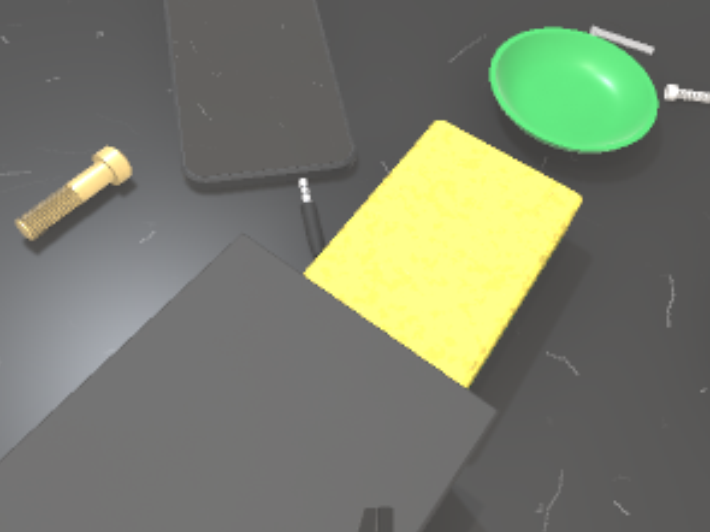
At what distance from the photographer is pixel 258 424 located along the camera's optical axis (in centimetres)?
19.7

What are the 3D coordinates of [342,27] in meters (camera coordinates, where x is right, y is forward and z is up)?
(-0.006, 0.386, 0.124)

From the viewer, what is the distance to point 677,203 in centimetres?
34.1

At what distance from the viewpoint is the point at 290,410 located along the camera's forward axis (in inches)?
7.84

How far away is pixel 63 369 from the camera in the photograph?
0.277 meters

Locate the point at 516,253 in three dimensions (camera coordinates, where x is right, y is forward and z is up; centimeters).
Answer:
(6.1, 28.2, 0.5)

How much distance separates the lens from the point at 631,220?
33.4 cm

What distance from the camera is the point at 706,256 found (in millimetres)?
326

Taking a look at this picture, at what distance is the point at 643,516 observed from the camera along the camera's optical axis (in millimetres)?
265

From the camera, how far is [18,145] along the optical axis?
0.329 m
